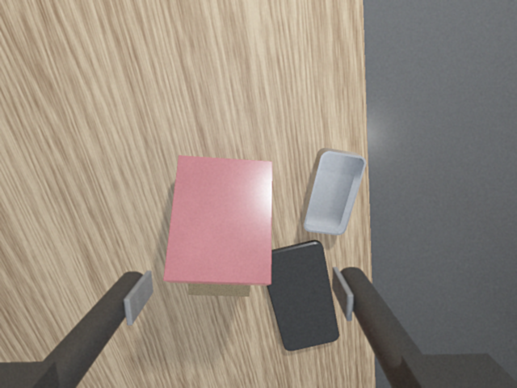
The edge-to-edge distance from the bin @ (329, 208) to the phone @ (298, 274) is 1.6 cm.
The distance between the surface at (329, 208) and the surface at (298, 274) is 8.5 cm.
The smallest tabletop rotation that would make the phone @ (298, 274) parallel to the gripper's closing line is 78°.
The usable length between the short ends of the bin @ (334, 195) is 8.3 cm.
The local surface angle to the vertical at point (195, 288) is 90°.
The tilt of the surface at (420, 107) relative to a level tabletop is 0°.
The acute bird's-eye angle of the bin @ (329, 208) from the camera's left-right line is 80°.
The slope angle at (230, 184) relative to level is 40°.
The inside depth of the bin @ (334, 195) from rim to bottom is 1.4 cm.
